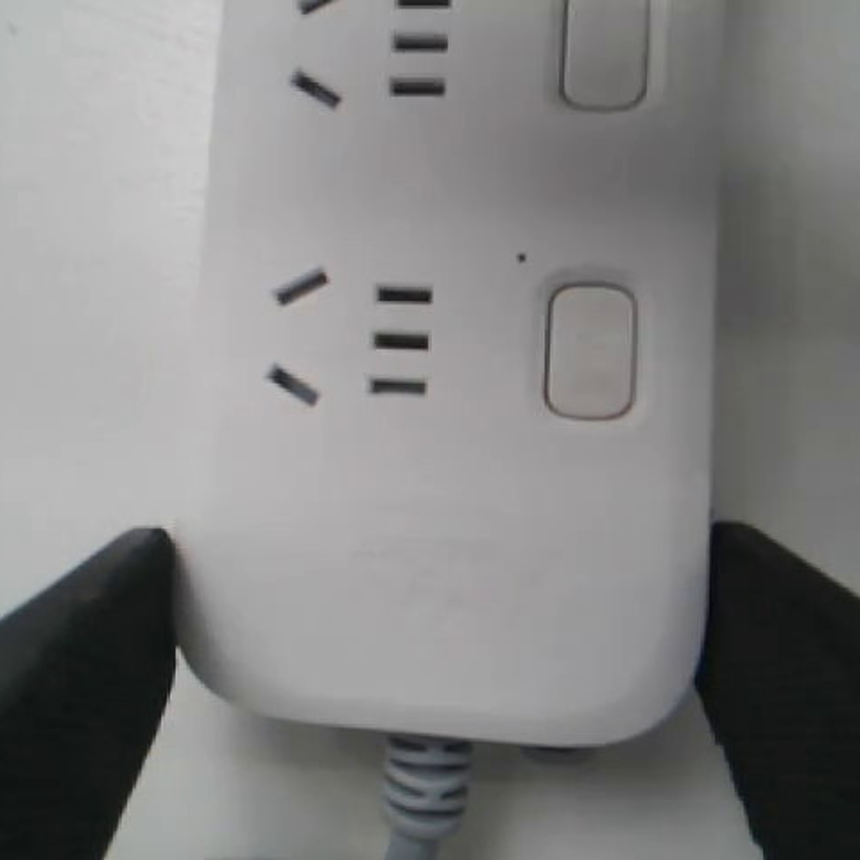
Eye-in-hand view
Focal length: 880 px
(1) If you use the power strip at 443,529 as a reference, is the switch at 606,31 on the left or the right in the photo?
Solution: right
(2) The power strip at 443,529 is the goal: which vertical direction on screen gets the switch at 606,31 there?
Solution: down
